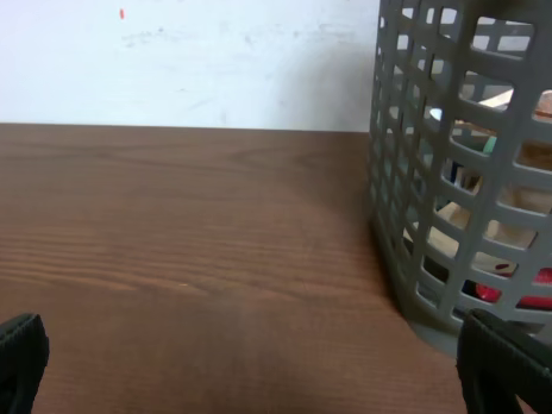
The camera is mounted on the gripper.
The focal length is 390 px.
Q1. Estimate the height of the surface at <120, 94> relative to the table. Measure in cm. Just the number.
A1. 5.1

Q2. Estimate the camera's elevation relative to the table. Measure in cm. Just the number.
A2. 23.9

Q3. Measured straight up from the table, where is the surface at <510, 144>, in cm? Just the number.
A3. 16.8

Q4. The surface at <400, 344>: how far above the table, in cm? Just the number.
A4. 0.0

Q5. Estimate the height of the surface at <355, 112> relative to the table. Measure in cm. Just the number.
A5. 3.1

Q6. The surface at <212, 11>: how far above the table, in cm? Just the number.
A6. 16.8

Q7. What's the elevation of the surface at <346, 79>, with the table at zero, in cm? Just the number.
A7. 7.9

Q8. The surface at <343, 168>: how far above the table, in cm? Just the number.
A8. 0.0

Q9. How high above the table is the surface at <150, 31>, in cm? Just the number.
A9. 14.1

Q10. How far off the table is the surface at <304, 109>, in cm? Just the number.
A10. 3.3

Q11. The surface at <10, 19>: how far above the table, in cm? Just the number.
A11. 15.6

